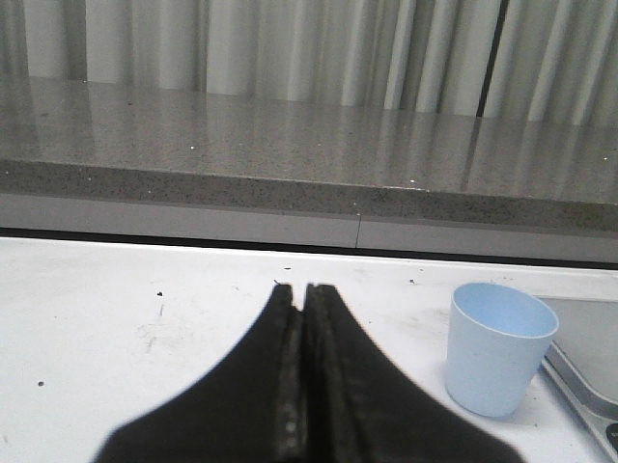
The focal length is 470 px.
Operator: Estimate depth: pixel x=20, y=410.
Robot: roughly 329 millimetres
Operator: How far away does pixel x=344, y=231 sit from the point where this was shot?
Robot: roughly 602 millimetres
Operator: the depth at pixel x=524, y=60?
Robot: roughly 1018 millimetres
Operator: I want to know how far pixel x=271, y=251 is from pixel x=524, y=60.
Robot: roughly 753 millimetres
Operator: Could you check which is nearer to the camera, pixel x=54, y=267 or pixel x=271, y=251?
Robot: pixel x=54, y=267
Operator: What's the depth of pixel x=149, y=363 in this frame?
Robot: roughly 386 millimetres
